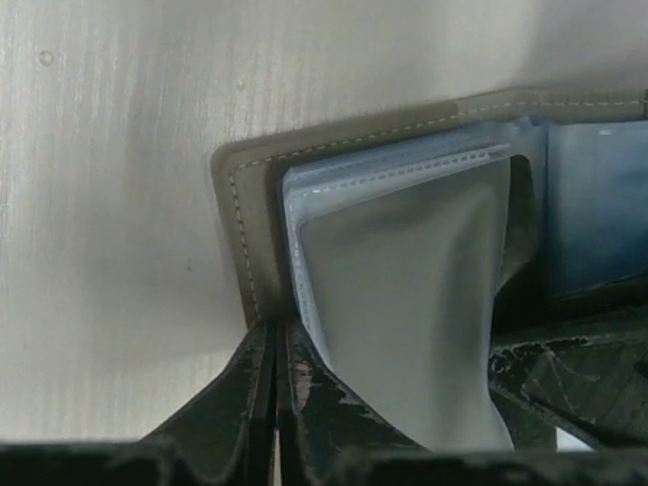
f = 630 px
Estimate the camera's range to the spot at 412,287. The camera is separated from the spot at 412,287 by 6.3 inches.
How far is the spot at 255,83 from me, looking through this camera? From the viewpoint of this photo, the spot at 255,83 is 5.1 inches away.
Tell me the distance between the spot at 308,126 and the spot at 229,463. The vector from the spot at 308,126 to the spot at 229,463 has a length of 3.4 inches.
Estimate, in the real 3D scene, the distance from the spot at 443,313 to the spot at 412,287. In the real scene, the spot at 443,313 and the spot at 412,287 are separated by 0.5 inches, point to point.
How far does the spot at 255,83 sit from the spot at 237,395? Taking depth into account, the spot at 237,395 and the spot at 255,83 are 2.6 inches apart.
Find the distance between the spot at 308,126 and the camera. The camera's distance to the spot at 308,126 comes out to 5.4 inches.
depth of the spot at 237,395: From the viewpoint of this photo, the spot at 237,395 is 3.7 inches away.
